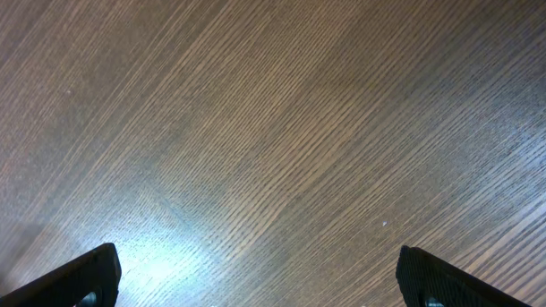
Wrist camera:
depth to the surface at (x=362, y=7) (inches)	8.3
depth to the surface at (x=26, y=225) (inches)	10.6
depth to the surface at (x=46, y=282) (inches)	2.5
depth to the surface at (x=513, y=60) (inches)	7.8
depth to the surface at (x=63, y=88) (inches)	9.9
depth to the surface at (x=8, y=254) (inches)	10.8
